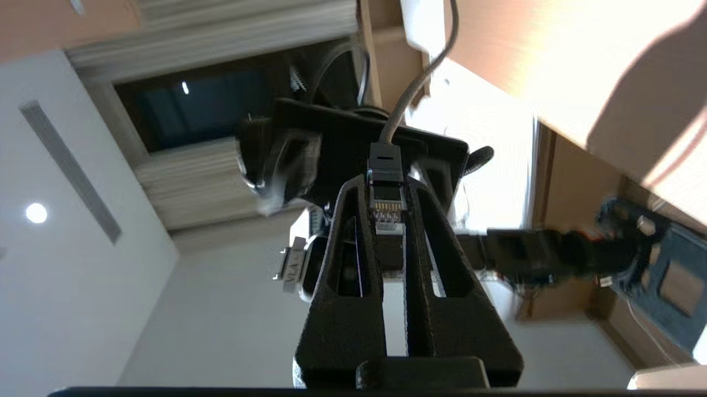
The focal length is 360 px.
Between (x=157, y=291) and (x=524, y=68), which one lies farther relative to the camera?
(x=157, y=291)

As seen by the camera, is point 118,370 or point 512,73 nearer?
point 512,73

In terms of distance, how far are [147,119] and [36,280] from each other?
156.4cm

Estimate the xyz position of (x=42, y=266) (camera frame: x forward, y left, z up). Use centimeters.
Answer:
(216.1, 188.3, -40.5)

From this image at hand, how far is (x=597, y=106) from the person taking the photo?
500 millimetres

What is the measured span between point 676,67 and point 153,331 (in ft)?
10.89

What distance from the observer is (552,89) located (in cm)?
60.4

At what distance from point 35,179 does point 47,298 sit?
73.8 cm

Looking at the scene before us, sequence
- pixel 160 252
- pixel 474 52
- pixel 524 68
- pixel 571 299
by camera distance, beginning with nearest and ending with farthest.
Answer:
pixel 524 68 < pixel 474 52 < pixel 571 299 < pixel 160 252

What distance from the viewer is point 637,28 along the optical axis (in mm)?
405

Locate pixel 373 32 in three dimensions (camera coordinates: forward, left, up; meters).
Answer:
(2.409, -0.138, 1.130)

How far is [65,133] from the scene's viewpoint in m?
2.52

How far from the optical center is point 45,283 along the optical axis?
215.2cm

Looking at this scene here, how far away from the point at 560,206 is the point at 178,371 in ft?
8.39

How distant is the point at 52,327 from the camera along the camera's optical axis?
212.6 cm

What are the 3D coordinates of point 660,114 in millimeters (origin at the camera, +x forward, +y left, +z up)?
(400, -348, 96)

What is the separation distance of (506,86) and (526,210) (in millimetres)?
909

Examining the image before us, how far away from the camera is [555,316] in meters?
2.07

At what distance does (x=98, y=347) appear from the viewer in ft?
7.88

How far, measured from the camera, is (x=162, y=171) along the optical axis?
315.3cm

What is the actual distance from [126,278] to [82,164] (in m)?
0.93

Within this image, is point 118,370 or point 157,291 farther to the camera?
point 157,291

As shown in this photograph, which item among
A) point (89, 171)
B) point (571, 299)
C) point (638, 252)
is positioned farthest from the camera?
point (89, 171)
